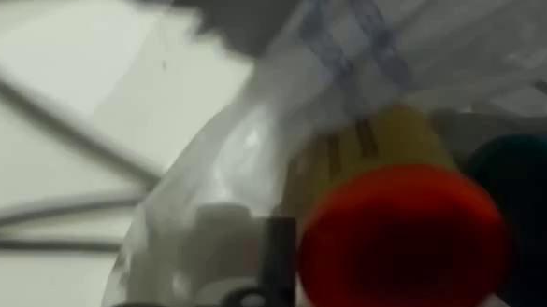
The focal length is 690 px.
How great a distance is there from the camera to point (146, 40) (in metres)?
0.205

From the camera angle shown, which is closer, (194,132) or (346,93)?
(346,93)

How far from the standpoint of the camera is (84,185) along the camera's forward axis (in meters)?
0.224

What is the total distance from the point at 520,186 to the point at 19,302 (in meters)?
0.172

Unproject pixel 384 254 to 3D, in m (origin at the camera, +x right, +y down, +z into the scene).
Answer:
(0.025, 0.023, 0.153)

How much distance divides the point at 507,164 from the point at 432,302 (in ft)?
0.140

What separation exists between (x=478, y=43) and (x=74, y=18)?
4.51 inches

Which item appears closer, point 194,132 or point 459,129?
point 459,129

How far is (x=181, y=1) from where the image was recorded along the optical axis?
0.201m

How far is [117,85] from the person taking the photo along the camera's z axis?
0.692 ft

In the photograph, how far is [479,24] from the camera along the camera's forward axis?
16.5 cm

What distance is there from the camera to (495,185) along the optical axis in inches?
6.89

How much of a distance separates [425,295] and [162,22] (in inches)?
4.28

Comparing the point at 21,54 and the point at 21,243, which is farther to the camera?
the point at 21,243

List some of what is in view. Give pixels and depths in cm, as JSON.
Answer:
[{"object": "red-lidded tub", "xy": [395, 221], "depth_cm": 15.0}]

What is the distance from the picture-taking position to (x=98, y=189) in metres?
0.225

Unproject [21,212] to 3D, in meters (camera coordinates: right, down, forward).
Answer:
(-0.082, 0.019, 0.228)

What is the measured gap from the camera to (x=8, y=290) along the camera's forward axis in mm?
240
